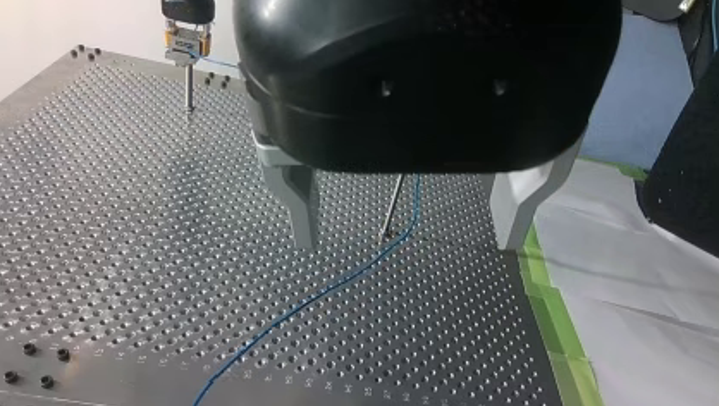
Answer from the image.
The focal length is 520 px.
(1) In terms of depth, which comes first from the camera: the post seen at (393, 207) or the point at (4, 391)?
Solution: The point at (4, 391).
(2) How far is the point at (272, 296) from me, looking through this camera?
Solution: 594 mm.
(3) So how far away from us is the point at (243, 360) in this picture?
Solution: 519 mm.
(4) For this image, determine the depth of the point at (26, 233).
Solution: 597 mm.
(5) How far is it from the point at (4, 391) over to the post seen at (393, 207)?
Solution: 463 mm.
